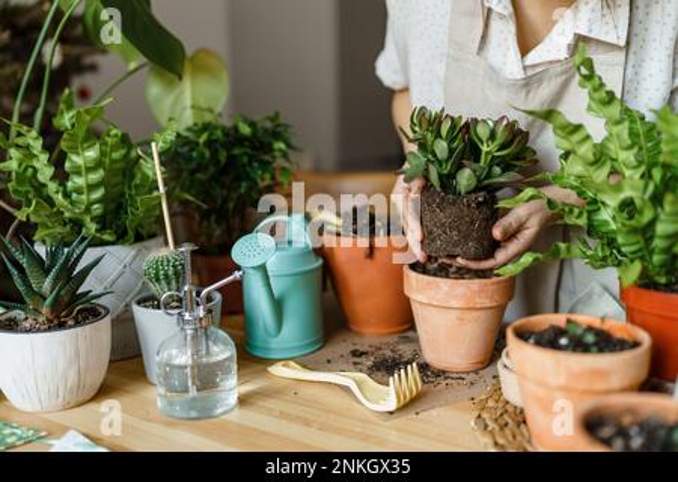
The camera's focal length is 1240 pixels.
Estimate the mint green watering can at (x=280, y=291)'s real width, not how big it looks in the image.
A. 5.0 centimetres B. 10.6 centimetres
B
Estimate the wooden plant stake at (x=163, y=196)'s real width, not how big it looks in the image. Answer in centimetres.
0.8 centimetres.
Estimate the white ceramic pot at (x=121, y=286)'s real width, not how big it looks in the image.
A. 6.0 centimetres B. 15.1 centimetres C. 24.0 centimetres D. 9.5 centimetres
B
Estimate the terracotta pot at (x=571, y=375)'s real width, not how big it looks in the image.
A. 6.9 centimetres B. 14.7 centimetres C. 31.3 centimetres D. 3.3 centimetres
B
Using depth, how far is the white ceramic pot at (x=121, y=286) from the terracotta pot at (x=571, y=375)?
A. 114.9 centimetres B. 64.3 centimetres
B
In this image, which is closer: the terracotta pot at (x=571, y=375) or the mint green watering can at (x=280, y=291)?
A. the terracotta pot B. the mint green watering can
A
